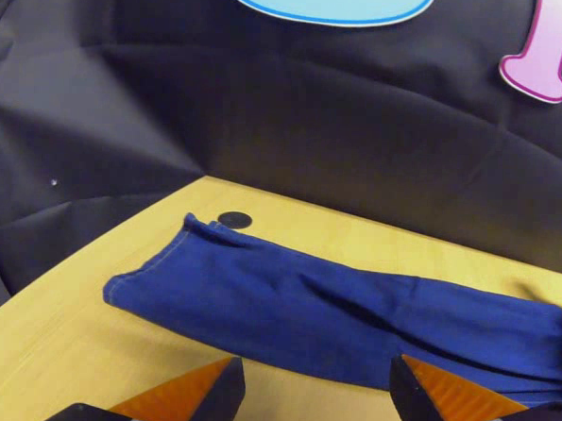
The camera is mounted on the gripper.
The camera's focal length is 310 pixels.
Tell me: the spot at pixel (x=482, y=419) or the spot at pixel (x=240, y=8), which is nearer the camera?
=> the spot at pixel (x=482, y=419)
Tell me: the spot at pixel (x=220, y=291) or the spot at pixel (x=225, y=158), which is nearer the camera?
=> the spot at pixel (x=220, y=291)
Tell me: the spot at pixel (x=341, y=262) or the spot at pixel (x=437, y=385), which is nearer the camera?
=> the spot at pixel (x=437, y=385)
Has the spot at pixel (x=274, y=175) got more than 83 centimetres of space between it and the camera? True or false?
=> false
